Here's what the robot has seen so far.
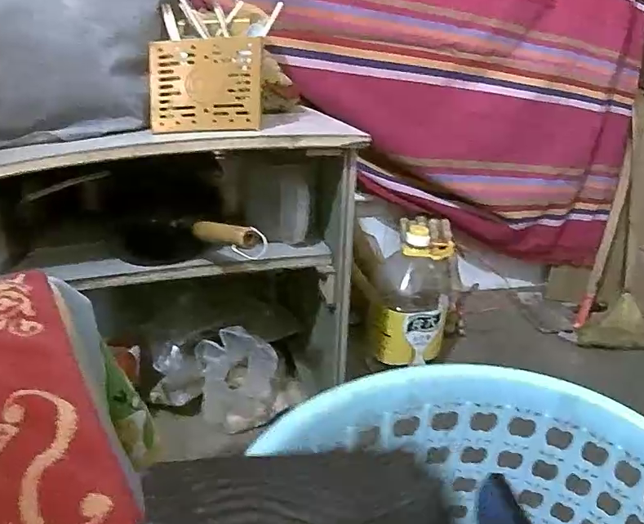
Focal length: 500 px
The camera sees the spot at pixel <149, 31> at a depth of 25 inches.
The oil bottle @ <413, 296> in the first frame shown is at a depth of 40 inches.
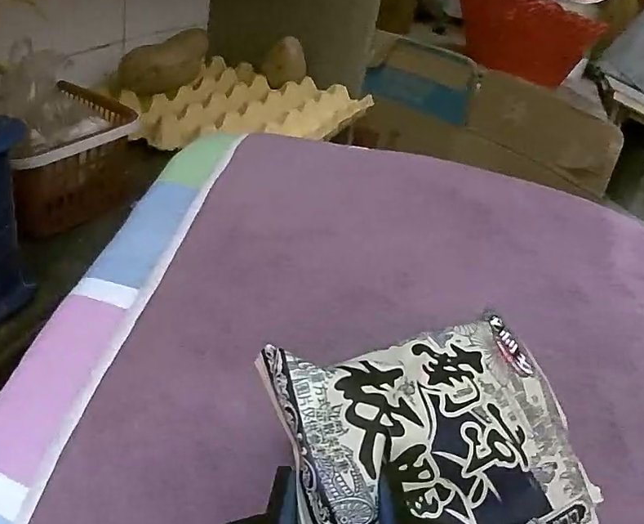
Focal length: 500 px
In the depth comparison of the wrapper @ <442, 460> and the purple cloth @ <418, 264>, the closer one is the wrapper.
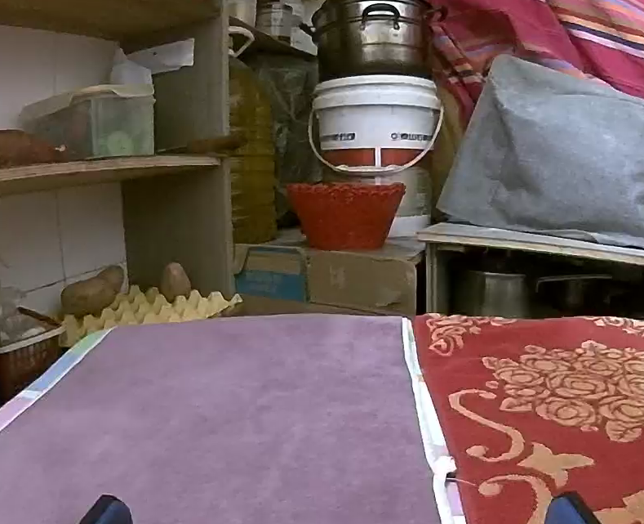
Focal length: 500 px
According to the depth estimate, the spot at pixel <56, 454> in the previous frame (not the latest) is 5 inches from the camera.
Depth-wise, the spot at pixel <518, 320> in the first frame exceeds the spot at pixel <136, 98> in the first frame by 27 inches.
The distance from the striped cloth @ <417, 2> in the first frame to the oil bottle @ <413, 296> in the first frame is 25 inches.
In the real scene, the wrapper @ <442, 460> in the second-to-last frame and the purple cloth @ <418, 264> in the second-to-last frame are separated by 5 inches, point to point.
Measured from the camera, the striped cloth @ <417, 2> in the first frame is 38 inches away.
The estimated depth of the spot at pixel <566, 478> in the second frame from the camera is 5 inches.
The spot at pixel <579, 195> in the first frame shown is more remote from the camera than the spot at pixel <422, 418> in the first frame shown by 42 inches.
